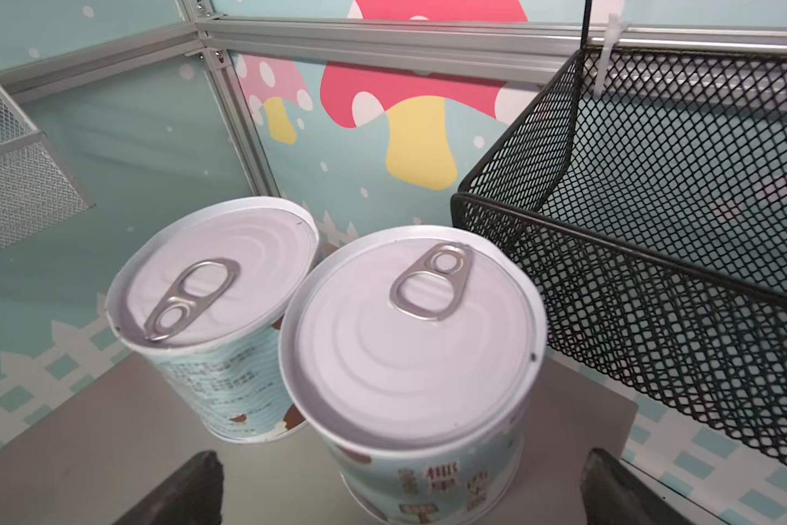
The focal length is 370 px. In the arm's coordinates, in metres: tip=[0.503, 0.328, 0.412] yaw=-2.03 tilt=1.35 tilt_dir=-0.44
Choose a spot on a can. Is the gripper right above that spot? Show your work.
Can: at (411, 341)
Where the gripper would land: (397, 476)
Error right in the image ≈ 0.006 m
Error up in the image ≈ 0.024 m
Image right, in the arm's axes = (cos(yaw), sin(yaw)) = (cos(-2.03), sin(-2.03)) = (-0.443, -0.896)
Image up, in the arm's axes = (-sin(yaw), cos(yaw)) = (0.896, -0.443)
Move = error right · image right + error up · image up = 0.006 · (-0.443, -0.896) + 0.024 · (0.896, -0.443) = (0.019, -0.016) m
Goal = tip + move = (0.503, 0.328) + (0.019, -0.016) = (0.522, 0.312) m
Length of the move = √(0.019² + (-0.016)²) = 0.025 m
Lined up (within 0.02 m)? 0.025 ≥ 0.02, so no
